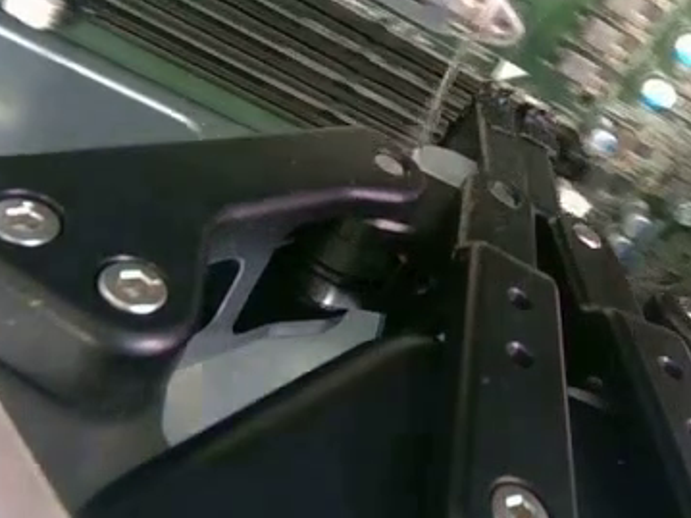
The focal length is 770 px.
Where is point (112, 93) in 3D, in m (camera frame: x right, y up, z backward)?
(-0.062, 0.045, -0.210)

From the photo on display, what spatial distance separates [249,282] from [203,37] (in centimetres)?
12.6

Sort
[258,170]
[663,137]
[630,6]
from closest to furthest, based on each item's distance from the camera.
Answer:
1. [258,170]
2. [630,6]
3. [663,137]

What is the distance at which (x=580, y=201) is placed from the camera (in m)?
0.207

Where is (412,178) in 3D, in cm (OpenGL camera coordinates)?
(1.0, 1.2, -11.0)

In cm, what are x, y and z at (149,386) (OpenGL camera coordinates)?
(-1.8, -1.1, -7.3)

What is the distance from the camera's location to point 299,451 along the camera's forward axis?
2.73 inches

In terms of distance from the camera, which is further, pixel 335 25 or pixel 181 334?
pixel 335 25

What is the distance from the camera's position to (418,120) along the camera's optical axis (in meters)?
0.214

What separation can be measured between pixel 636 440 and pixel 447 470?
28mm

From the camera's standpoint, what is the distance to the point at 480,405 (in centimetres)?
7.2

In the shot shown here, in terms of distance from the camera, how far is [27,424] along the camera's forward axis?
7.0 cm

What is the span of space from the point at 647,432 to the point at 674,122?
0.152 meters

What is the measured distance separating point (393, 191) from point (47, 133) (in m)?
0.135

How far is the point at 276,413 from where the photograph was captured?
7.3 cm

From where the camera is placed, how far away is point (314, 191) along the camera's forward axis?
98 millimetres

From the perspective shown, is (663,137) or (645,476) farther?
(663,137)

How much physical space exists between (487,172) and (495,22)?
0.088m

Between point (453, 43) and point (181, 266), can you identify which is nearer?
point (181, 266)

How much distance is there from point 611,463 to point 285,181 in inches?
1.97

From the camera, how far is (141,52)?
21.1 centimetres

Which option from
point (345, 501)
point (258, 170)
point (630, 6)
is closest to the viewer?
point (345, 501)

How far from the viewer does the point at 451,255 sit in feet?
0.340
